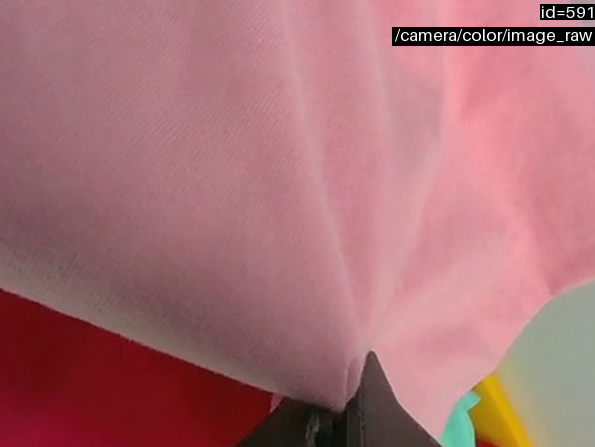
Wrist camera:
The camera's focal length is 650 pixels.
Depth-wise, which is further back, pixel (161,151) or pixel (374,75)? Pixel (374,75).
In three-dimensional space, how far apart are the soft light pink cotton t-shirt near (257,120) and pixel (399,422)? About 83 millimetres.
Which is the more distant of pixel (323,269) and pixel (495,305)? Pixel (495,305).
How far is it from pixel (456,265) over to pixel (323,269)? About 89 millimetres.
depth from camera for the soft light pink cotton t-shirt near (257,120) About 154 millimetres.
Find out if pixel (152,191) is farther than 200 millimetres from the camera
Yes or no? No.
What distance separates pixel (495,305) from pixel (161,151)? About 152 millimetres.
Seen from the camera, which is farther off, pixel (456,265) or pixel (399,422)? Pixel (456,265).
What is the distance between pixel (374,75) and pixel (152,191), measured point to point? About 86 millimetres.
